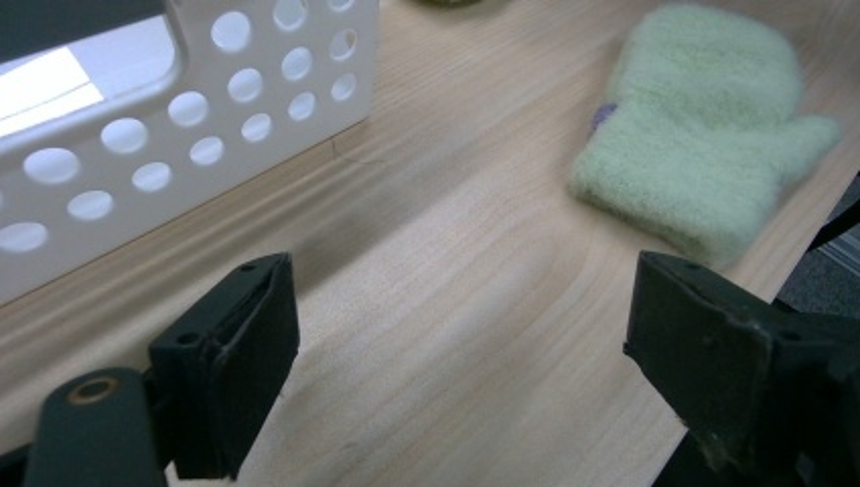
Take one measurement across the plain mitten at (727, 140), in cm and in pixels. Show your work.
Real size ~ 7.9 cm
Opposite edges: (611, 78), (800, 180)
Size in the image = sqrt((800 - 611)**2 + (180 - 78)**2) = 215 px
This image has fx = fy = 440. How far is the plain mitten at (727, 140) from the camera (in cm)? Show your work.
Distance = focal length * real size / size in the image = 440 * 7.9 / 215 = 16.2 cm
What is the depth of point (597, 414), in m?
0.118
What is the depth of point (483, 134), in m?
0.164
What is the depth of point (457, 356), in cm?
12.1
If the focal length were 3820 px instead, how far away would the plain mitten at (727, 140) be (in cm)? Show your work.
Distance = focal length * real size / size in the image = 3820 * 7.9 / 215 = 140.4 cm
